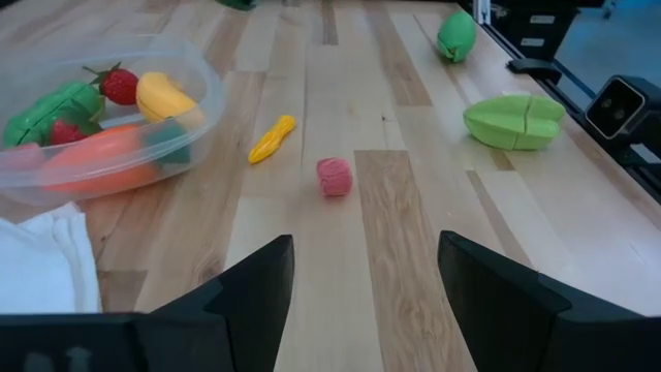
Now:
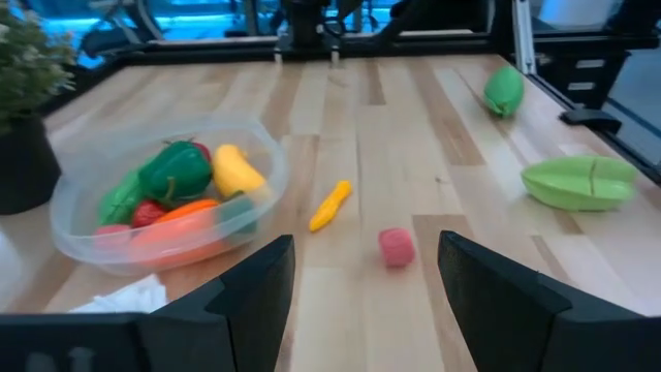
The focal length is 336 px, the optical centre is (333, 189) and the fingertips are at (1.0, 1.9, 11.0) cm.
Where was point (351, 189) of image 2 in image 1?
[295, 124]
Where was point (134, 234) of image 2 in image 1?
[47, 156]
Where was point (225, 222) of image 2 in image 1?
[152, 147]
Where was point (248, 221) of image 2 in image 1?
[178, 146]
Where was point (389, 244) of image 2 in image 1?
[326, 173]
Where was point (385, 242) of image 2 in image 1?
[322, 171]
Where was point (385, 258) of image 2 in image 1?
[322, 187]
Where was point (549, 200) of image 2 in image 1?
[487, 140]
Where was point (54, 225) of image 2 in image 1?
out of view
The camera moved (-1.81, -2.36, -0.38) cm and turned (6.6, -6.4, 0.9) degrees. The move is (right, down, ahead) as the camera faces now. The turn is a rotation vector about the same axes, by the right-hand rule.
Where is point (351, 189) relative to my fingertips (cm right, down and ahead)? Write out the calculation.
Match in image 1: (295, 124)
Lens distortion: small
Corrected for the turn = (295, 124) rotated by (-6.6, 6.4, -0.9) degrees = (332, 164)
Parallax in y = 164 − 189 = -25 px
Pixels from centre = 164 − 189 = -25 px
Depth = (focal length × move down − pixels from centre × move ahead) ÷ parallax = (336 × (-2.36) − (-25) × (-0.38)) ÷ (-25) = (-792.96 − 9.5) ÷ (-25) = -802.46 ÷ (-25) = 32.1 cm
Right of the camera = (x − centre x) × depth ÷ focal length = (351 − 333) × 32.1 ÷ 336 = 1.7 cm
Down from the camera = (y − centre y) × depth ÷ focal length = (189 − 189) × 32.1 ÷ 336 = 0.0 cm
Offset = (right, down, depth) − fingertips = (1.7, 0.0, 32.1) − (1.0, 1.9, 11.0) = (0.7, -1.9, 21.1) cm
Is that point where the fingertips would close? no
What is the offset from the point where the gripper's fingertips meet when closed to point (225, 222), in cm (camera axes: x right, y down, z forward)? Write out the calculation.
Match in image 1: (152, 147)
Lens distortion: small
Corrected for the turn = (152, 147) rotated by (-6.6, 6.4, -0.9) degrees = (199, 189)
Parallax in y = 189 − 222 = -33 px
Pixels from centre = 189 − 189 = 0 px
Depth = (focal length × move down − pixels from centre × move ahead) ÷ parallax = (336 × (-2.36) − 0 × (-0.38)) ÷ (-33) = (-792.96 − 0) ÷ (-33) = -792.96 ÷ (-33) = 24.0 cm
Right of the camera = (x − centre x) × depth ÷ focal length = (225 − 333) × 24.0 ÷ 336 = -7.7 cm
Down from the camera = (y − centre y) × depth ÷ focal length = (222 − 189) × 24.0 ÷ 336 = 2.4 cm
Offset = (right, down, depth) − fingertips = (-7.7, 2.4, 24.0) − (1.0, 1.9, 11.0) = (-8.7, 0.5, 13.0) cm
Is that point where the fingertips would close? no
